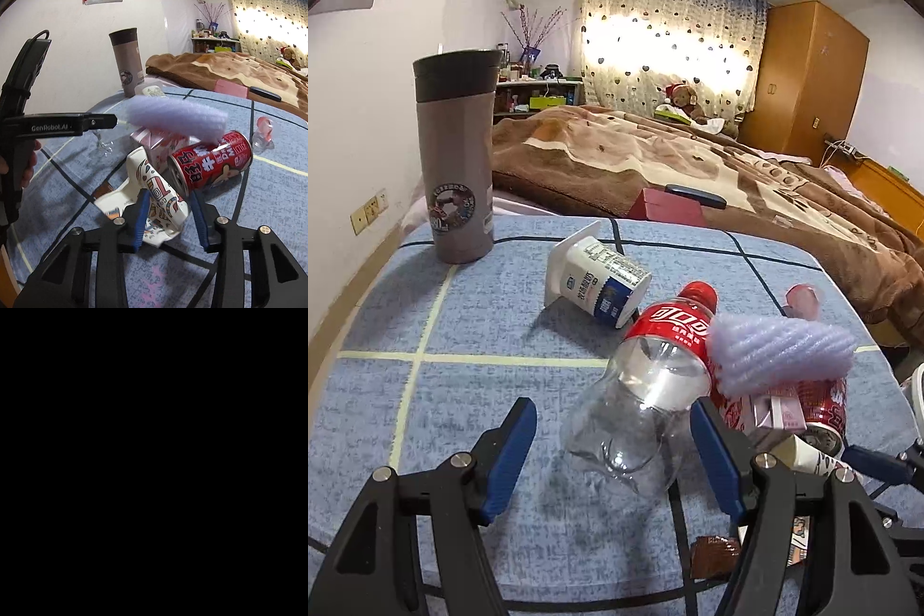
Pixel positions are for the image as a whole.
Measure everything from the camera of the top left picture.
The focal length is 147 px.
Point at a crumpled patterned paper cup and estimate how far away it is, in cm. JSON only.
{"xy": [152, 190], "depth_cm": 11.1}
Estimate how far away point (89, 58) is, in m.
0.78
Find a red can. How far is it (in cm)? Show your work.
Location: (215, 160)
Edges: (202, 143), (219, 181)
Size in the image = √((219 - 202)² + (181 - 143)²) = 42 px
Actual size ≈ 4.0 cm
Depth = focal length × actual size / size in the image = 147 × 4.0 / 42 = 14.0 cm
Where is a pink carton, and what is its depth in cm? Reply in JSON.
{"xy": [160, 145], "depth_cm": 14.5}
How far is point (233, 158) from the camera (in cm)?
13.2
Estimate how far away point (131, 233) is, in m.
0.07
